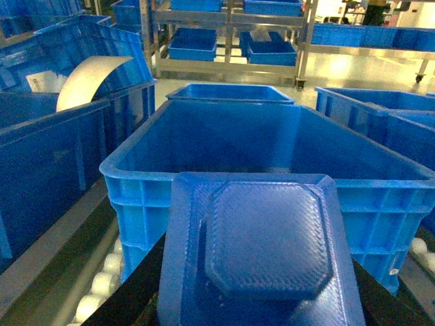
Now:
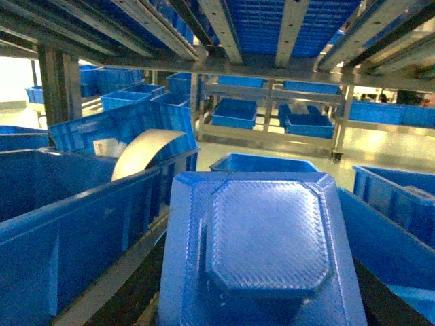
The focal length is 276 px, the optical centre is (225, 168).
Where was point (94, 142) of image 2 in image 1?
[28, 77]
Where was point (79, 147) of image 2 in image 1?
[9, 84]
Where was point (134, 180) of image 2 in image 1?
[80, 112]
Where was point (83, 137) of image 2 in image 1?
[12, 72]
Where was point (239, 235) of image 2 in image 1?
moved
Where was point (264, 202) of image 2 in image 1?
moved
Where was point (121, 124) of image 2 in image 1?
[55, 52]
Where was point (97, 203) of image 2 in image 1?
[36, 138]
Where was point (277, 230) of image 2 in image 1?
moved
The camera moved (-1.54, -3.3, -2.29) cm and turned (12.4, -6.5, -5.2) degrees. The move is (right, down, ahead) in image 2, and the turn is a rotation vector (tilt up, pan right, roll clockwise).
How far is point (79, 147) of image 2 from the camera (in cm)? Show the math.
In image 1: (9, 84)
Lens distortion: small
Corrected for the turn = (9, 84) rotated by (-12.4, 6.5, 5.2) degrees = (68, 134)
Disparity in y = 134 − 147 = -13 px
Pixels from centre = 134 − 168 = -34 px
Depth = (focal length × move down − pixels from centre × move ahead) ÷ disparity = (276 × (-3.3) − (-34) × (-2.29)) ÷ (-13) = (-910.8 − 77.86) ÷ (-13) = -988.66 ÷ (-13) = 76.1 cm
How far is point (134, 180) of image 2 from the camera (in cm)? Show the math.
In image 1: (80, 112)
Lens distortion: small
Corrected for the turn = (80, 112) rotated by (-12.4, 6.5, 5.2) degrees = (123, 163)
Disparity in y = 163 − 180 = -17 px
Pixels from centre = 163 − 168 = -5 px
Depth = (focal length × move down − pixels from centre × move ahead) ÷ disparity = (276 × (-3.3) − (-5) × (-2.29)) ÷ (-17) = (-910.8 − 11.45) ÷ (-17) = -922.25 ÷ (-17) = 54.2 cm
